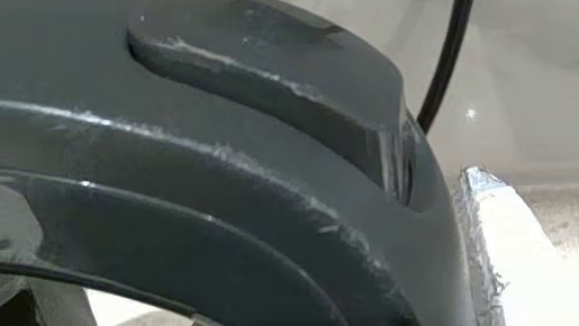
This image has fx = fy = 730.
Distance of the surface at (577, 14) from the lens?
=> It's 0.285 metres away.
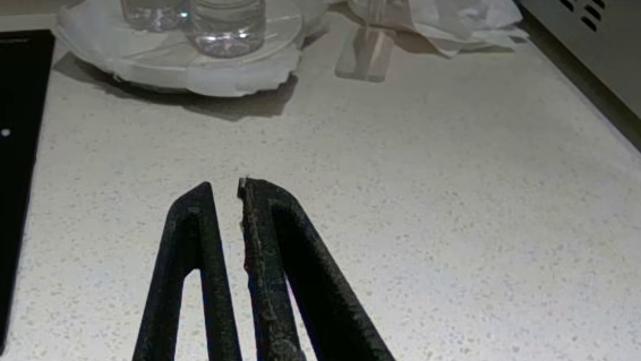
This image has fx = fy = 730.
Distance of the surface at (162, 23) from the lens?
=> It's 0.666 metres away.
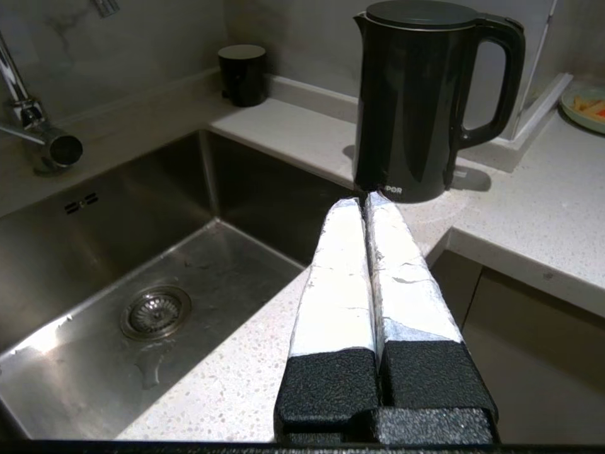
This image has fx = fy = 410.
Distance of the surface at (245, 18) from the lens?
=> It's 0.818 metres away.
